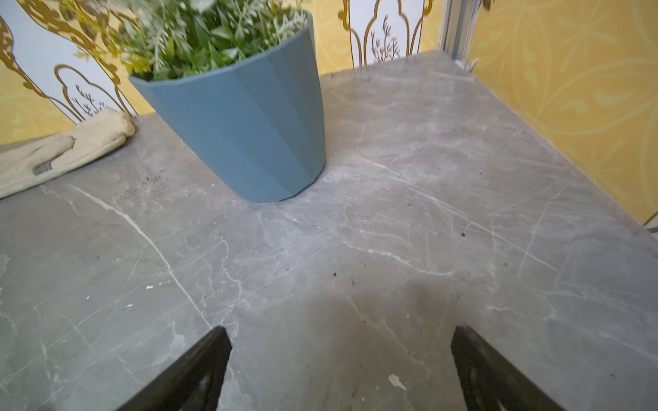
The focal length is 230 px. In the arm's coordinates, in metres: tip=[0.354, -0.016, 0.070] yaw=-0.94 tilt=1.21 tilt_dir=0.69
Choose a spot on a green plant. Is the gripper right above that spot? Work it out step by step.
Green plant: at (242, 131)
Where the gripper would land: (354, 371)
Gap right in the picture ≈ -0.065 m
Gap up in the picture ≈ 0.119 m
Picture right, in the arm's axes = (cos(yaw), sin(yaw)) = (cos(-0.94), sin(-0.94)) = (0.590, -0.808)
Picture up, in the arm's axes = (-sin(yaw), cos(yaw)) = (0.808, 0.590)
Move = gap right × picture right + gap up × picture up = -0.065 × (0.590, -0.808) + 0.119 × (0.808, 0.590) = (0.058, 0.123) m
Goal = tip + move = (0.354, -0.016) + (0.058, 0.123) = (0.412, 0.107) m
Distance to move = √(0.058² + 0.123²) = 0.136 m
Lined up (within 0.02 m)? 0.136 ≥ 0.02, so no
